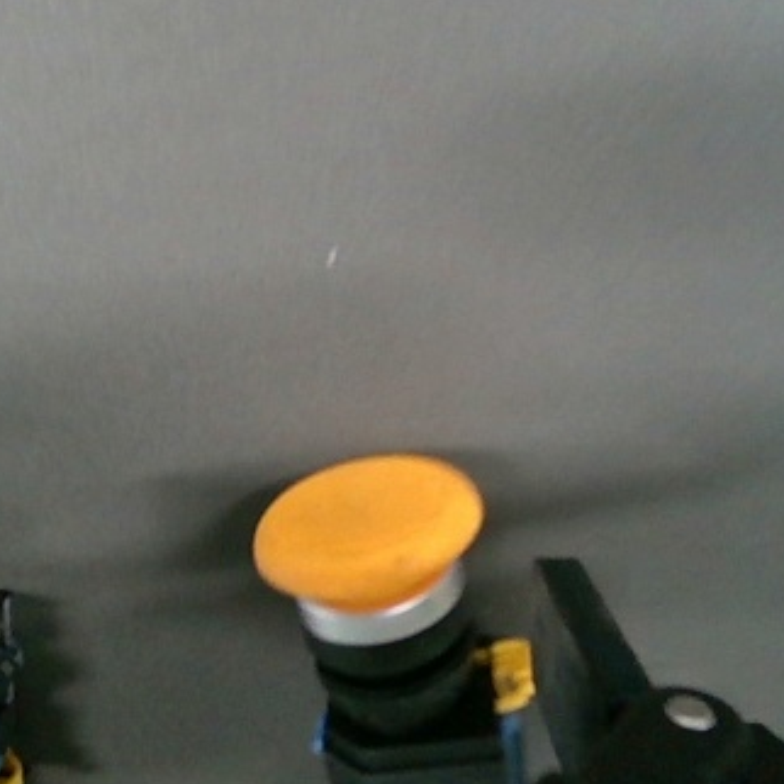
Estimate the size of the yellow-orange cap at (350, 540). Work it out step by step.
Actual size ≈ 4.0 cm
Opposite edges: (261, 574), (478, 492)
Apparent size = √((478 - 261)² + (574 - 492)²) = 232 px
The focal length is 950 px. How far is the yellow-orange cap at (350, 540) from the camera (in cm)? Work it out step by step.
Depth = focal length × actual size / apparent size = 950 × 4.0 / 232 = 16.4 cm
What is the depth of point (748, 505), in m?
0.174
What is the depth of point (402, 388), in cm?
17.8
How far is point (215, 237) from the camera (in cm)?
17.6
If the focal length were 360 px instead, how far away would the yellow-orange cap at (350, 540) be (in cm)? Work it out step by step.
Depth = focal length × actual size / apparent size = 360 × 4.0 / 232 = 6.2 cm
